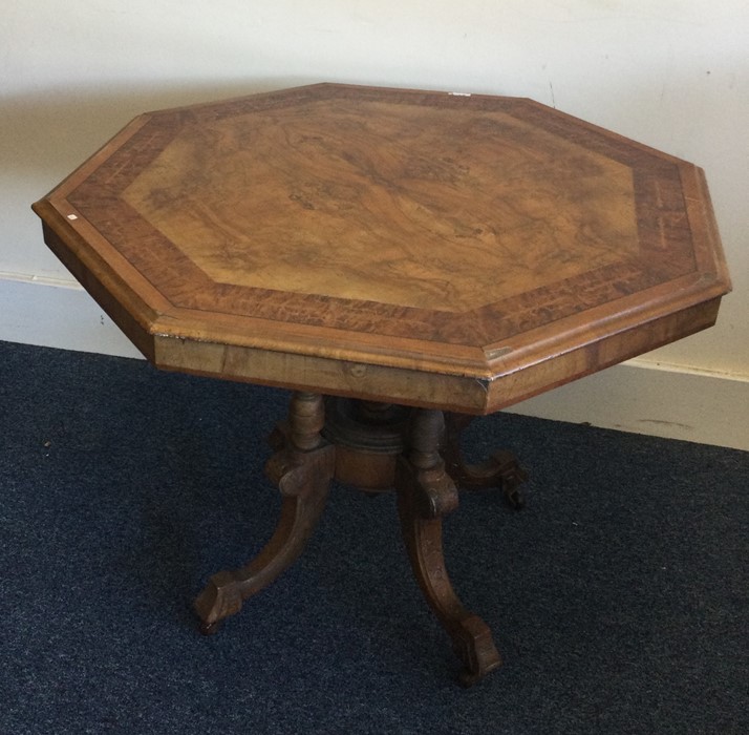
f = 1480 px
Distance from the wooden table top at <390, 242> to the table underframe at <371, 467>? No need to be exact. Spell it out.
fifty centimetres
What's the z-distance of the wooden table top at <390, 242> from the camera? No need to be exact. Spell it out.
two hundred twenty-two centimetres
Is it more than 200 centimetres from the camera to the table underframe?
yes
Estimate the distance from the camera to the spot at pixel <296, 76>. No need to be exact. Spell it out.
two hundred ninety centimetres
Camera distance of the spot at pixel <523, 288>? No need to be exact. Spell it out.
two hundred twelve centimetres
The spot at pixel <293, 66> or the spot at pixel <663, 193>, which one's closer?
the spot at pixel <663, 193>
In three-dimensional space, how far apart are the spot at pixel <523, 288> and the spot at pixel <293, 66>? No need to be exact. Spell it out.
ninety-eight centimetres
